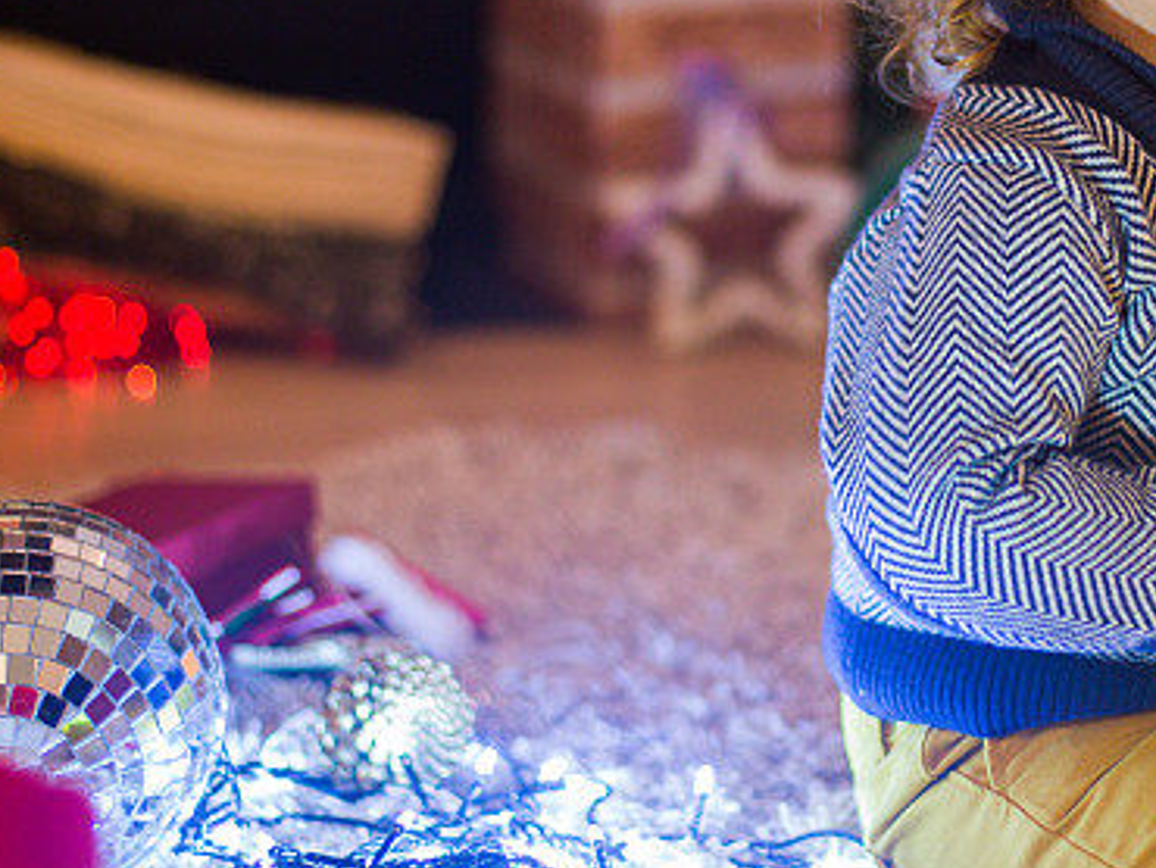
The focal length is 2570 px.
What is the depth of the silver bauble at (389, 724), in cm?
121.0
